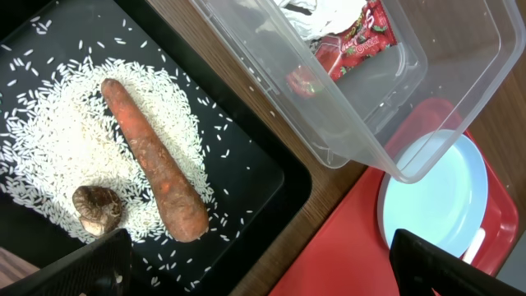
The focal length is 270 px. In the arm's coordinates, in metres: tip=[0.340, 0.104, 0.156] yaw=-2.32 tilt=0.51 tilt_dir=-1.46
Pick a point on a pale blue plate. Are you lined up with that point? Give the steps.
Pale blue plate: at (436, 206)
Going straight down, the gripper lands at: (202, 171)
Gap right in the image ≈ 0.311 m
Gap up in the image ≈ -0.064 m
Image right, in the arm's axes = (cos(yaw), sin(yaw)) = (cos(-2.32), sin(-2.32)) = (-0.681, -0.732)
Image up, in the arm's axes = (-sin(yaw), cos(yaw)) = (0.732, -0.681)
Move = gap right * image right + gap up * image up = 0.311 * (-0.681, -0.732) + (-0.064) * (0.732, -0.681) = (-0.259, -0.184) m
Target = tip + move = (0.340, 0.104) + (-0.259, -0.184) = (0.081, -0.080) m
Length of the move = sqrt((-0.259)^2 + (-0.184)^2) = 0.318 m
Lined up (within 0.02 m)? 0.318 >= 0.02, so no
